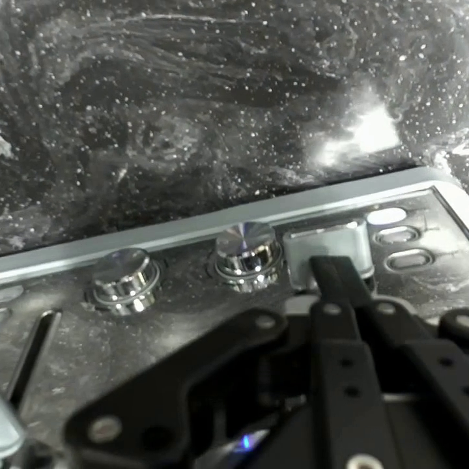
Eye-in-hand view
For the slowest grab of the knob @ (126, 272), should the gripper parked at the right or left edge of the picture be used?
Right

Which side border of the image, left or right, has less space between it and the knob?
Left

